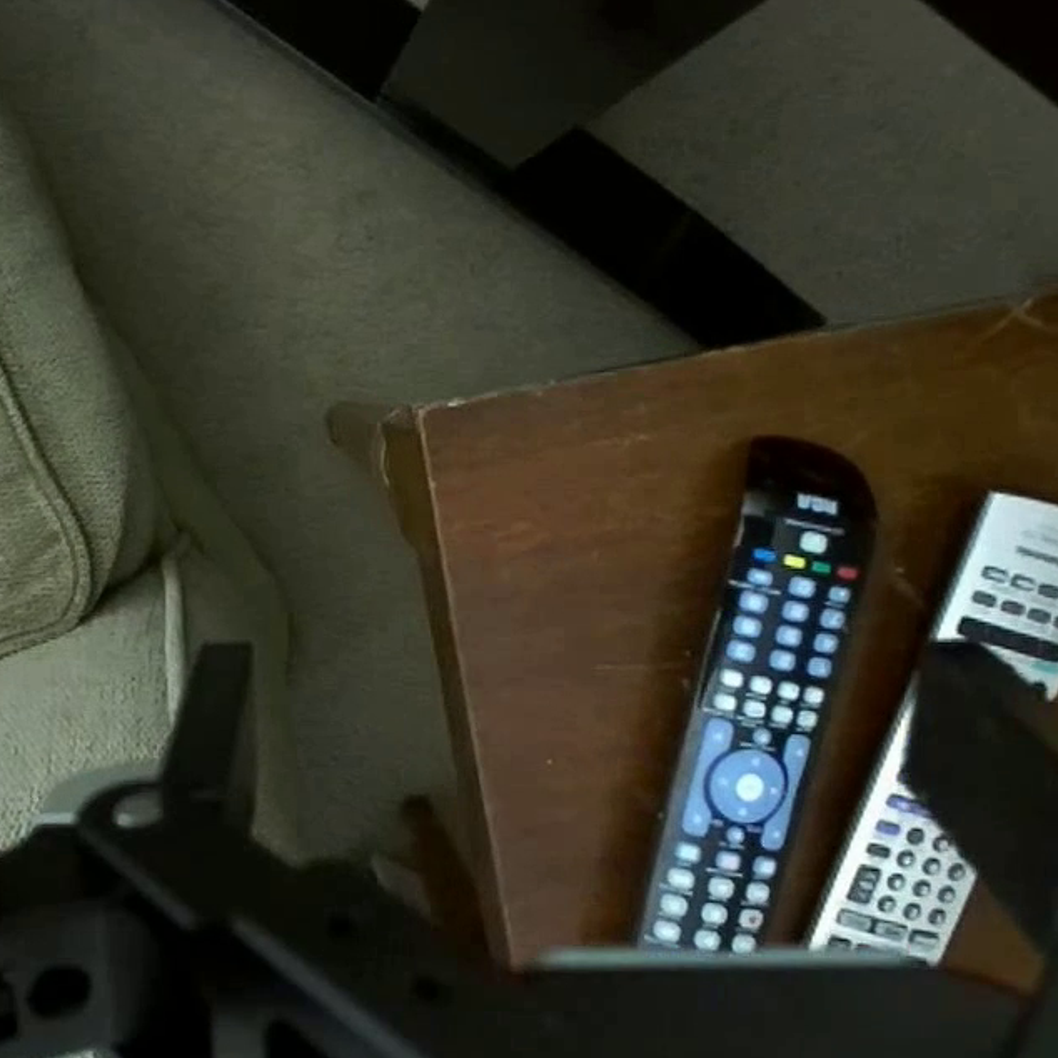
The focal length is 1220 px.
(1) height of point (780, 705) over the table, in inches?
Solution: about 1.2 in
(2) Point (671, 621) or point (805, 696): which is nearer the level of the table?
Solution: point (671, 621)
